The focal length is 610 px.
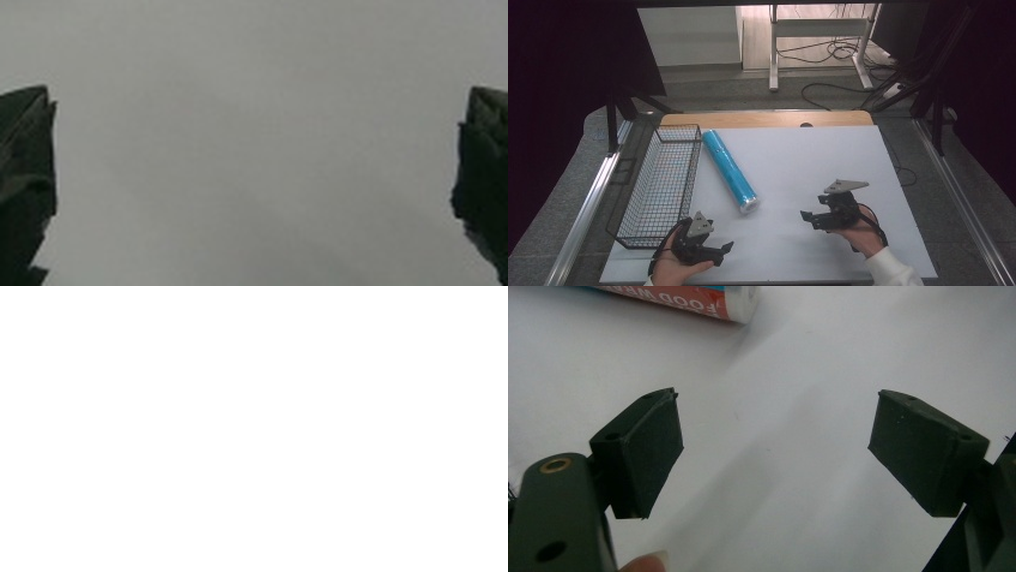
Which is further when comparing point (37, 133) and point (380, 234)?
point (380, 234)

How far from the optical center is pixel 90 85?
195 mm

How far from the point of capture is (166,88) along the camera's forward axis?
19.3 centimetres

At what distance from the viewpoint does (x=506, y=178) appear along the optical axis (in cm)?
9.0

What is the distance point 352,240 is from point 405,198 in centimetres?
1.9

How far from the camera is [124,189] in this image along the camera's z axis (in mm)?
180

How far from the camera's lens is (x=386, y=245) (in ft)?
0.548

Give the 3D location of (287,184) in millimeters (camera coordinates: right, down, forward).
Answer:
(9, 11, 177)

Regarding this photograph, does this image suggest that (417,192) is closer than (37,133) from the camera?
No

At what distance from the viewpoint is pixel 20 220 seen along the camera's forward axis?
0.081 meters

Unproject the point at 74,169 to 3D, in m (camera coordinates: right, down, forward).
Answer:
(-0.055, 0.008, 0.184)

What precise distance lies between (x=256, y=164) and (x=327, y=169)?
2.0 centimetres

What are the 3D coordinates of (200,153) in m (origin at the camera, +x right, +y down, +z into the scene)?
(-0.016, 0.003, 0.183)

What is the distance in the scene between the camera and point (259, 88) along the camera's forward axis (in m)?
0.190

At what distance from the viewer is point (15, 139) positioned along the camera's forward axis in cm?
8.2

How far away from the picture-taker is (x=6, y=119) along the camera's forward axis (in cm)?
8.5

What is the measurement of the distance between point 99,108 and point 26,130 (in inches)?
4.22

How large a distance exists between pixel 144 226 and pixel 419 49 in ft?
0.324

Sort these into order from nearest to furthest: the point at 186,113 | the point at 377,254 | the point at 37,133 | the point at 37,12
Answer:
the point at 37,133 < the point at 377,254 < the point at 186,113 < the point at 37,12

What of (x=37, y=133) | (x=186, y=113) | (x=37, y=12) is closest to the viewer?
(x=37, y=133)

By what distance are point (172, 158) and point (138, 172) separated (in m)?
0.011

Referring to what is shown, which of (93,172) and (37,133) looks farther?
(93,172)
